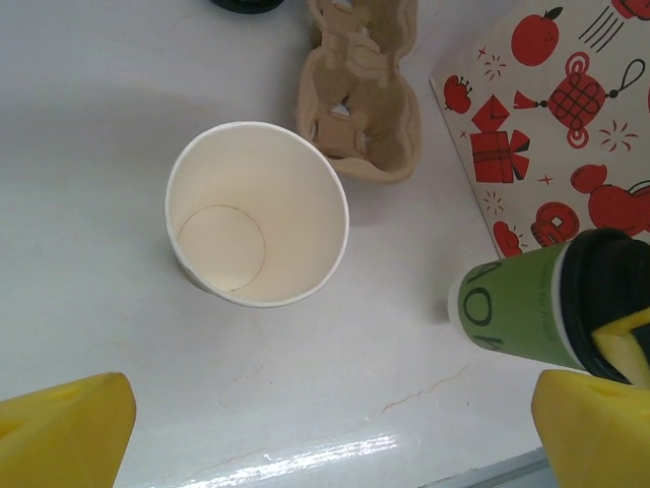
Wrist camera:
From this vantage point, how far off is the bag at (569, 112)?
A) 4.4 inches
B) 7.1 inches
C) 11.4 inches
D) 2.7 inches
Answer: C) 11.4 inches
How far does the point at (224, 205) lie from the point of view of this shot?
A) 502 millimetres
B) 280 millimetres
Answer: B) 280 millimetres
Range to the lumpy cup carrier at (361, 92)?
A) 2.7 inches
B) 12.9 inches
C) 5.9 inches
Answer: B) 12.9 inches
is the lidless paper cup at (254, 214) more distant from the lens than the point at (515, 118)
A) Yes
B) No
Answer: B) No
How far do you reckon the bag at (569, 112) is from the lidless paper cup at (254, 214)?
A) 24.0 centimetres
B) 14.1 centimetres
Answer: A) 24.0 centimetres
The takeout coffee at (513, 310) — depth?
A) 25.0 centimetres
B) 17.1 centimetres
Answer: A) 25.0 centimetres
